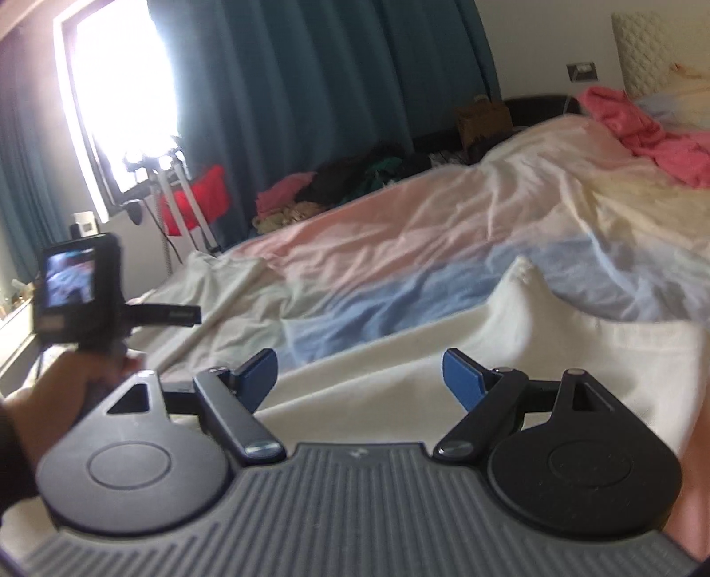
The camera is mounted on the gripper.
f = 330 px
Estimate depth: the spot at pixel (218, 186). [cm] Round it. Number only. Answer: 119
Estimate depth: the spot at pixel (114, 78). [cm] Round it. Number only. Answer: 126
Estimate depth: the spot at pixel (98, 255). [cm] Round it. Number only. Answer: 18
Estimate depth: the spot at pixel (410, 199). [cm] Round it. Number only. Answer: 57
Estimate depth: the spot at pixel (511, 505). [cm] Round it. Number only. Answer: 4
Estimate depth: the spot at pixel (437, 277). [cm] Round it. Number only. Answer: 38
